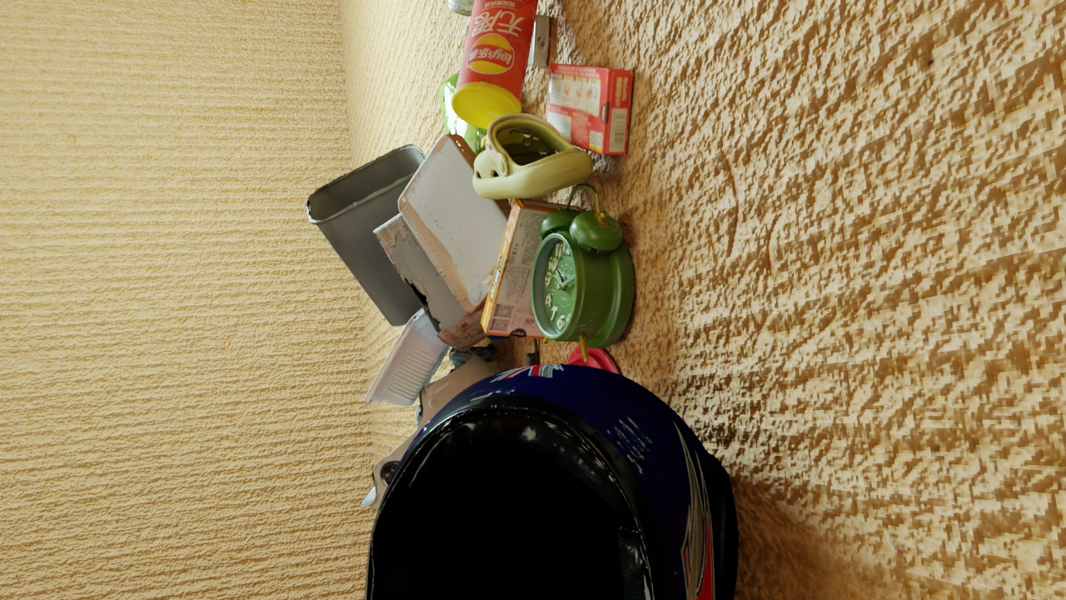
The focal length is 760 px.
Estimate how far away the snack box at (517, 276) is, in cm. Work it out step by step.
Opposite edges: (532, 200), (510, 336)
Physical span ~ 14.6 cm
Span in pixels = sqrt((532 - 510)**2 + (336 - 200)**2) = 138 px
Distance = focal length * physical span / span in pixels = 760 * 14.6 / 138 = 80.4 cm
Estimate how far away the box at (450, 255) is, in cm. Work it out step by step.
Opposite edges: (446, 135), (465, 350)
Physical span ~ 26.6 cm
Span in pixels = sqrt((465 - 446)**2 + (350 - 135)**2) = 216 px
Distance = focal length * physical span / span in pixels = 760 * 26.6 / 216 = 93.6 cm
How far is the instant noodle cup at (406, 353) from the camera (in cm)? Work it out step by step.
Opposite edges: (423, 309), (367, 403)
Physical span ~ 15.1 cm
Span in pixels = sqrt((423 - 367)**2 + (403 - 309)**2) = 109 px
Distance = focal length * physical span / span in pixels = 760 * 15.1 / 109 = 105.3 cm
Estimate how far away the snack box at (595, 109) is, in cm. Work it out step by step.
Opposite edges: (591, 66), (591, 152)
Physical span ~ 8.3 cm
Span in pixels = 152 - 66 = 86 px
Distance = focal length * physical span / span in pixels = 760 * 8.3 / 86 = 73.3 cm
